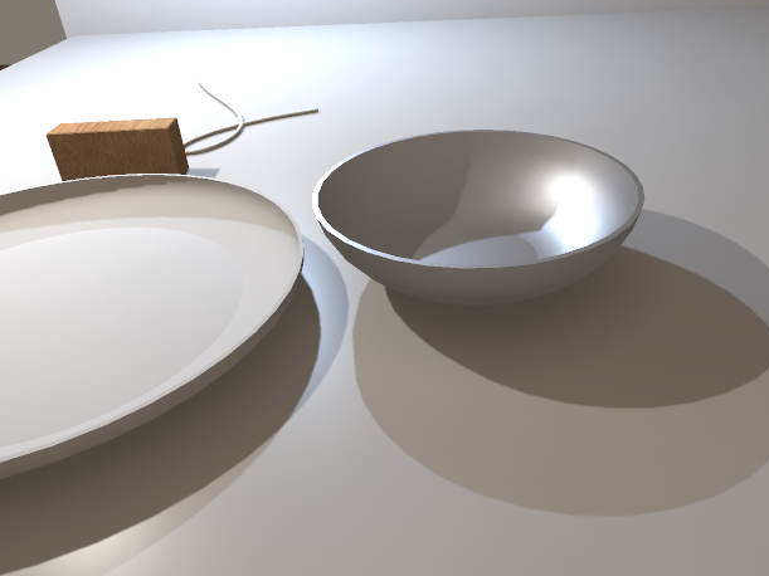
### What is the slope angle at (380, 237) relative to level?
roughly 32 degrees

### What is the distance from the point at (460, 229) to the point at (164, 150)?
roughly 9.4 inches

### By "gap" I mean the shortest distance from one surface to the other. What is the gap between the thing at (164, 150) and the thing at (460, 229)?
roughly 6.6 inches

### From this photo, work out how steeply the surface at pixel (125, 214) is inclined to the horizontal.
roughly 18 degrees

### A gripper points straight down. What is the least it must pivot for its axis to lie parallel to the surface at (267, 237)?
roughly 64 degrees

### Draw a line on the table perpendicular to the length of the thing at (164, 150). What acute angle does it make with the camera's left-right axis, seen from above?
roughly 86 degrees

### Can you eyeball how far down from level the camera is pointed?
roughly 32 degrees

